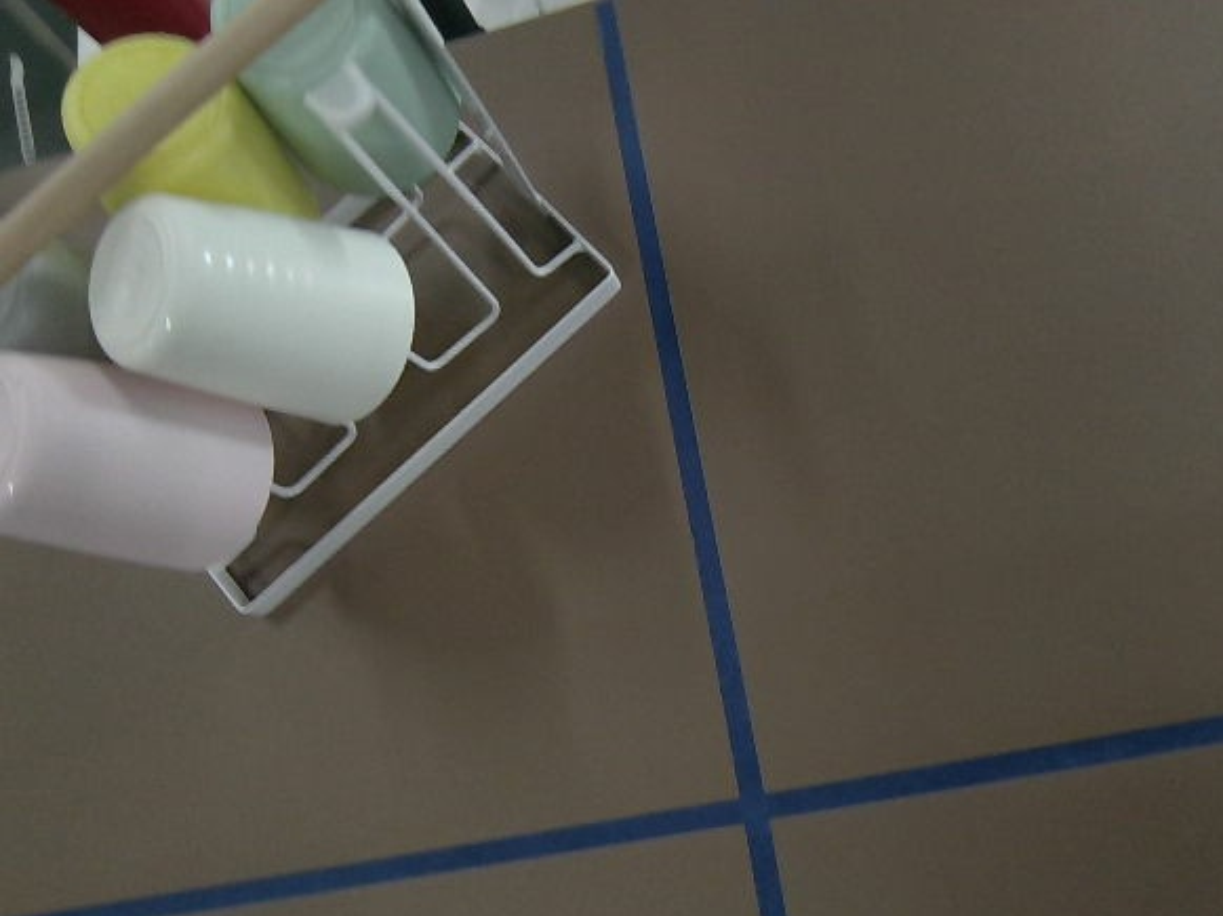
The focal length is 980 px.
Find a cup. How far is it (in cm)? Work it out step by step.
Location: (287, 314)
Edges: (234, 397), (268, 214)
Size in the image = sqrt((268 - 234)^2 + (397 - 214)^2) = 186 px
Actual size: about 6.2 cm
Distance from the camera = focal length * actual size / size in the image = 980 * 6.2 / 186 = 32.7 cm
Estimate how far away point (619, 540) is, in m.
0.419
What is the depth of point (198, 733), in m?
0.437
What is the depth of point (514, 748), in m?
0.408
